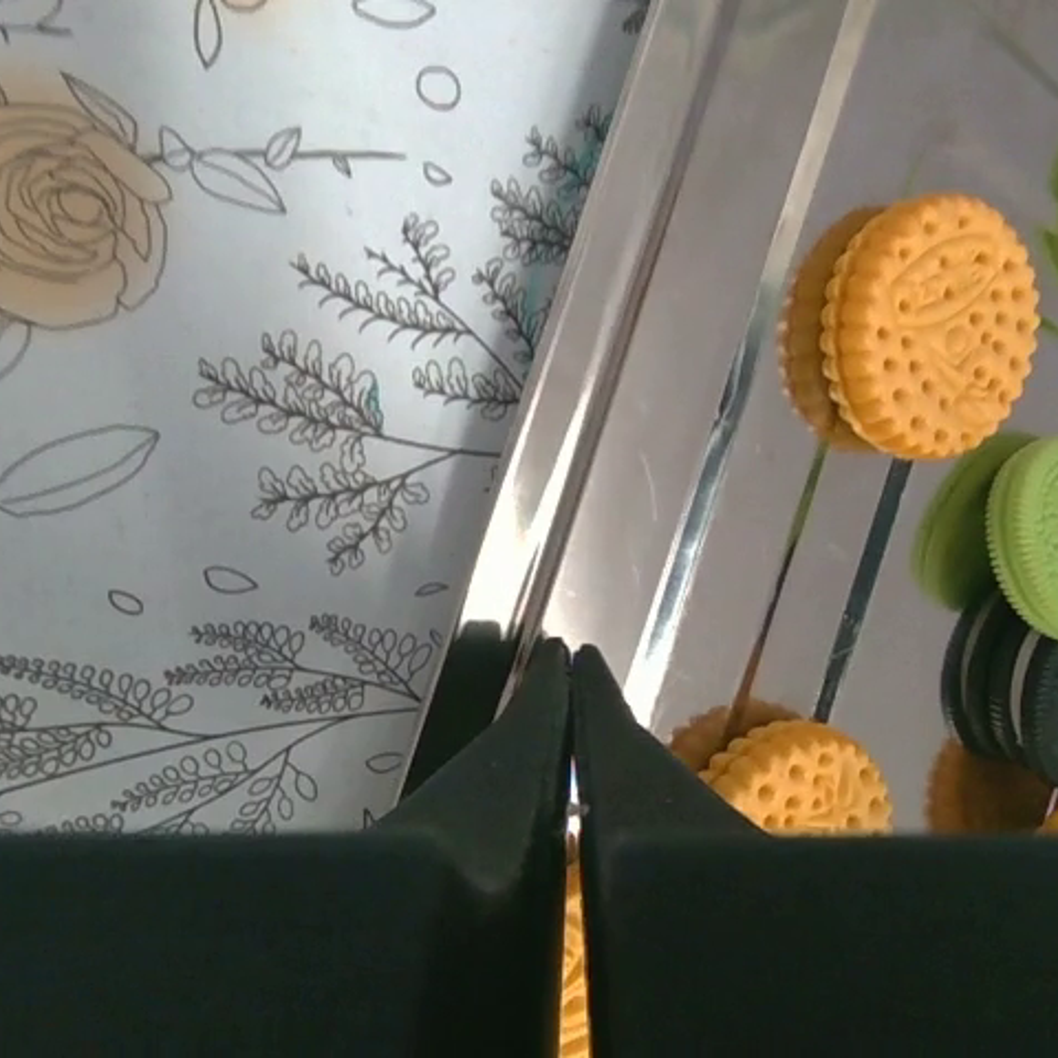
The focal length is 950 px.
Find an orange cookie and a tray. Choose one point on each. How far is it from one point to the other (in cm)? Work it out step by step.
Orange cookie: at (931, 296), depth ≈ 17.9 cm
Tray: at (814, 109), depth ≈ 17.4 cm
Offset across the image ≈ 4.1 cm
Depth offset = 17.9 - 17.4 = 0.5 cm
Straight-line distance = √(offset across the image² + depth offset²) = √(4.1² + 0.5²) = 4.1 cm
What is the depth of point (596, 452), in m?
0.16
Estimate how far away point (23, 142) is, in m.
0.11
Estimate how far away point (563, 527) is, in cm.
15.5
